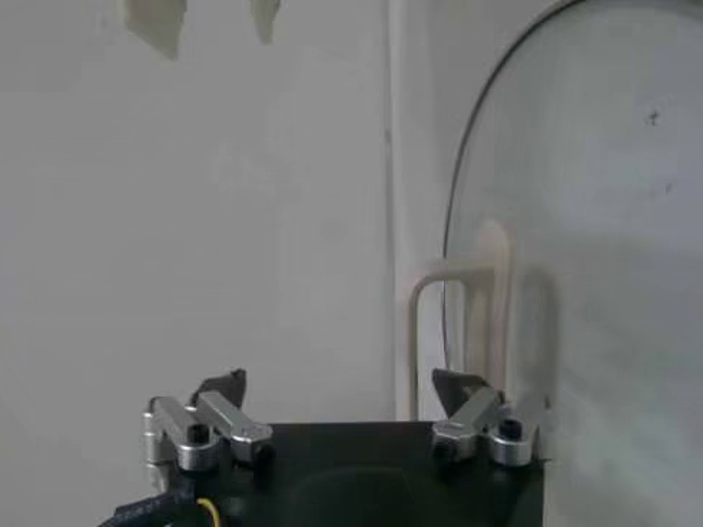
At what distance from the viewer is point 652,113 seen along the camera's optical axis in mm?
157

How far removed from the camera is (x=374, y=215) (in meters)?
0.570

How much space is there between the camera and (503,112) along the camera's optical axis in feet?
0.826

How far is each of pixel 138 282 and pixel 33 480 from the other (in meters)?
0.311

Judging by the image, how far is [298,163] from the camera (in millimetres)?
550

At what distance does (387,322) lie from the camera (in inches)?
23.35

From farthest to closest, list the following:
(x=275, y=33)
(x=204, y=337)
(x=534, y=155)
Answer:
(x=204, y=337) > (x=275, y=33) > (x=534, y=155)

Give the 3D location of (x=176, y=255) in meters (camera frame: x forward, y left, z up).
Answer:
(0.551, 0.211, 0.009)

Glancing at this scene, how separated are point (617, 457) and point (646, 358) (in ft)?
0.145

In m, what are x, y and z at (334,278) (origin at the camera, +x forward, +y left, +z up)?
(0.577, 0.022, -0.018)

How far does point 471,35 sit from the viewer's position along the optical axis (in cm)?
29.9

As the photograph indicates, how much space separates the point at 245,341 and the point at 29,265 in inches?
10.89

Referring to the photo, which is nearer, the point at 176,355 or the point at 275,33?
the point at 275,33

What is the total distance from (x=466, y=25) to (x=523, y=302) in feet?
0.588

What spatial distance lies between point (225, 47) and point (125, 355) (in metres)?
0.387

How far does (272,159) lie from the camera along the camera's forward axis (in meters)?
0.546

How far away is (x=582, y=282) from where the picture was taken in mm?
199

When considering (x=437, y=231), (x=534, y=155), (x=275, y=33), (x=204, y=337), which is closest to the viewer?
(x=534, y=155)

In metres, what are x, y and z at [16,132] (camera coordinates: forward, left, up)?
(0.510, 0.386, 0.151)

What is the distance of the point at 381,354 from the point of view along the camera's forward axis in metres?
0.599

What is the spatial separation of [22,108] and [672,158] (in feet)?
2.002

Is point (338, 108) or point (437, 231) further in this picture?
point (338, 108)

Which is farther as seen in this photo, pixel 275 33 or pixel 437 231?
pixel 275 33
